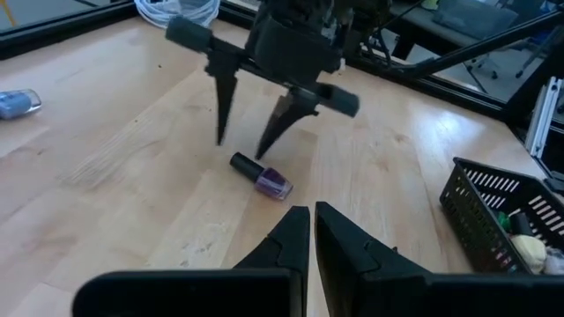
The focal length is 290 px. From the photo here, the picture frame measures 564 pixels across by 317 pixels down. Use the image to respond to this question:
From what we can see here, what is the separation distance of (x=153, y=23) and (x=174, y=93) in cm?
20.8

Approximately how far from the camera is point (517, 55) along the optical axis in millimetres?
4605

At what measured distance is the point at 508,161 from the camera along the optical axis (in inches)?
17.91

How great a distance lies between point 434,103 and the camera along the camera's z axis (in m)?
0.555

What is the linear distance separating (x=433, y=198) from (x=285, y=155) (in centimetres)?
18.0

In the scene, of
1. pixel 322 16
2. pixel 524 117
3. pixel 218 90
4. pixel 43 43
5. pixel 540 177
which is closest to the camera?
pixel 322 16

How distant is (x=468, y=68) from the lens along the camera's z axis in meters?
4.091

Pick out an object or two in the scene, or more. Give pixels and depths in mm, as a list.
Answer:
- cap [243,163]: 270 mm

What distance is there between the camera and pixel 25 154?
0.227 meters

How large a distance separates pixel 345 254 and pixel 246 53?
0.690 feet

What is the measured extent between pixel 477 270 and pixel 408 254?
0.217 ft

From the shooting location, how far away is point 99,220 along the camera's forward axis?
0.203 meters

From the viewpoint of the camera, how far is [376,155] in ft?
1.196

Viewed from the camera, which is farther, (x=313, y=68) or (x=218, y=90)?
(x=218, y=90)

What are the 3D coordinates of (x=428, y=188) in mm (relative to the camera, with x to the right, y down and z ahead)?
(173, 32, 341)

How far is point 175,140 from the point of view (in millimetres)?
286

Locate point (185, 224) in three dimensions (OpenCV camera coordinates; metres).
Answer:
(-0.076, 0.048, 0.220)

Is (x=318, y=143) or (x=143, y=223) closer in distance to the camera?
(x=143, y=223)
